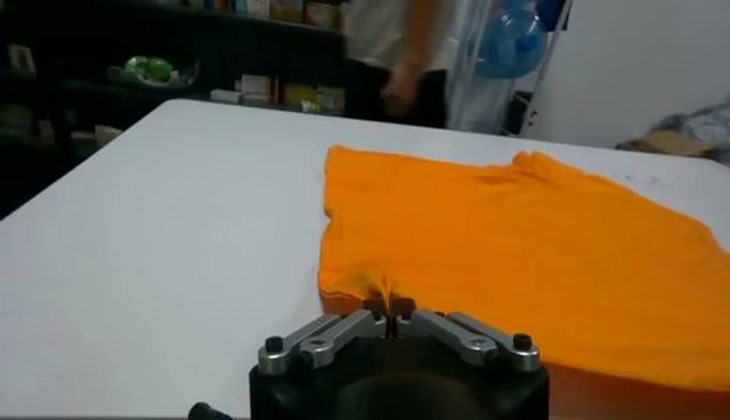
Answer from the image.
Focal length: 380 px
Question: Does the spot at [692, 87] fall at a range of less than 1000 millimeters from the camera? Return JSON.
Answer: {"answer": false}

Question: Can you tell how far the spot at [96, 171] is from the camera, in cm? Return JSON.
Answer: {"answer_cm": 45.0}

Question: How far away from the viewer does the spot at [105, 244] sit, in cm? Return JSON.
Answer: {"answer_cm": 34.4}

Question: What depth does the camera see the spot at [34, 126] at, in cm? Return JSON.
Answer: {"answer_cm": 190.0}

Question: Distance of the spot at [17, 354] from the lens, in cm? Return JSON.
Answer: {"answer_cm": 24.3}

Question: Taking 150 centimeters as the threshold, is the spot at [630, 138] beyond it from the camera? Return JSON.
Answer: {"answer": true}

